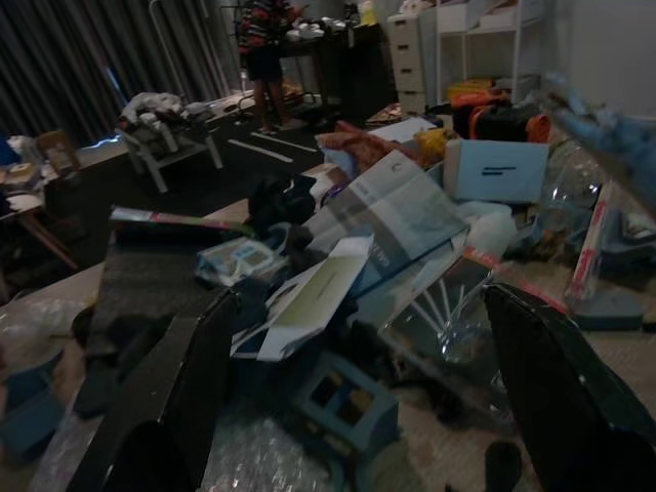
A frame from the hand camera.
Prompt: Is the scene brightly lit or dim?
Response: Dim

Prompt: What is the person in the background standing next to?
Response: The person is standing next to a dark table with items on it.

Prompt: How far apart, point to point, are the surface at (317, 353) and the surface at (522, 116)?
Response: Roughly 435 mm

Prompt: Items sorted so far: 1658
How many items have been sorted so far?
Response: 1658 items

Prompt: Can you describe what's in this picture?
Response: A dim, messy room with a table piled with papers, boxes, plastic packaging and assorted parts in front of the gripper, and a person standing in the background.

Prompt: How far apart are the white box at (494, 170) and the surface at (240, 449) in real space, point to point?
Response: Roughly 399 mm

